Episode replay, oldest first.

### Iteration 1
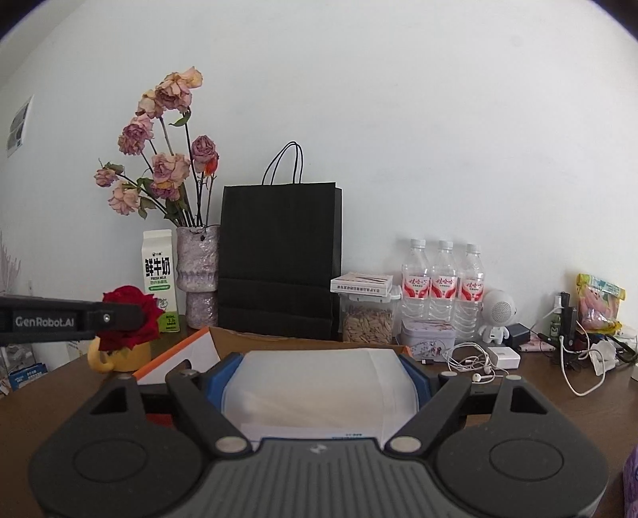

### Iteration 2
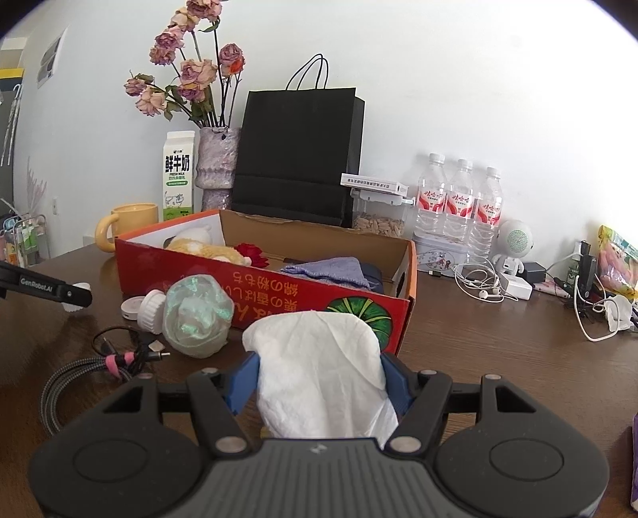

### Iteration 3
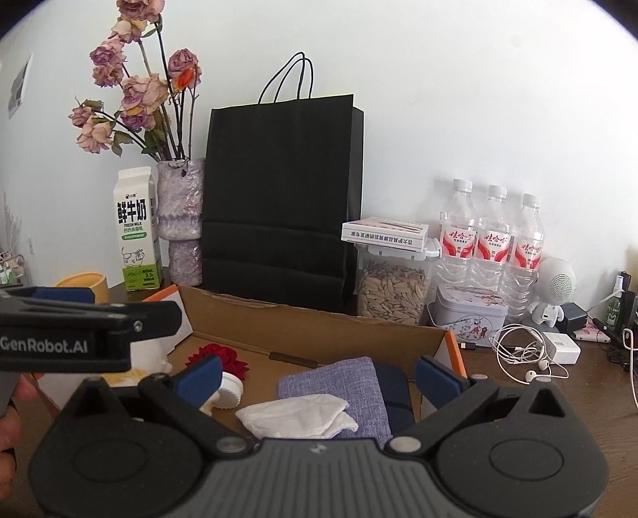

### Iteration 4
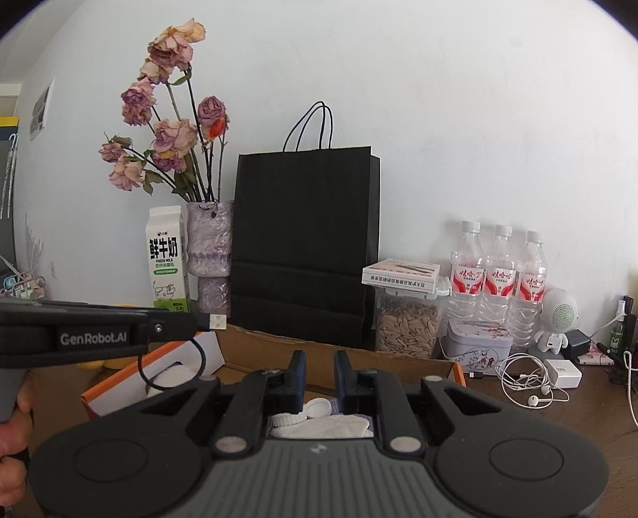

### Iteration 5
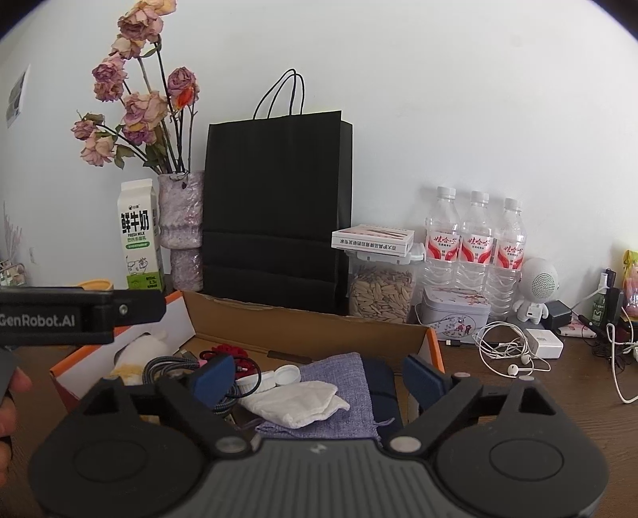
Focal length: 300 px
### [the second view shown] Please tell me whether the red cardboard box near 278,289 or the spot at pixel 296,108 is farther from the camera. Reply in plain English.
Of the red cardboard box near 278,289 and the spot at pixel 296,108, the one with the larger depth is the spot at pixel 296,108.

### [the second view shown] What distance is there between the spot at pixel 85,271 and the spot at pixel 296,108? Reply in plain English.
The estimated distance from the spot at pixel 296,108 to the spot at pixel 85,271 is 50 centimeters.

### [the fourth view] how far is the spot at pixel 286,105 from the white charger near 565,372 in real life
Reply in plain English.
The segment joining the white charger near 565,372 and the spot at pixel 286,105 has a length of 72 centimeters.

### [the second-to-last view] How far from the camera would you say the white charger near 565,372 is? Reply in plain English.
From where the picture was taken, the white charger near 565,372 is about 33 centimeters away.

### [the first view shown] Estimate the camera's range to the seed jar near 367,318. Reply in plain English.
The z-distance from the camera to the seed jar near 367,318 is 56 centimeters.

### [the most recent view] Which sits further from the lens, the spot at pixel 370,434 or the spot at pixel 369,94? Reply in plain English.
Between the spot at pixel 369,94 and the spot at pixel 370,434, the greater distance from the camera belongs to the spot at pixel 369,94.

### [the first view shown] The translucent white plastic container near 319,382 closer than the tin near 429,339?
yes

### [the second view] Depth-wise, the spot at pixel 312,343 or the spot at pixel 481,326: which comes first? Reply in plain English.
Of the two, the spot at pixel 312,343 and the spot at pixel 481,326, the one nearest the camera is the spot at pixel 312,343.

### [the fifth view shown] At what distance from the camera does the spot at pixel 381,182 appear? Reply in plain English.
The spot at pixel 381,182 is at a depth of 50 centimeters.

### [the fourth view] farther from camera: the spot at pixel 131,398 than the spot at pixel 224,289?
no

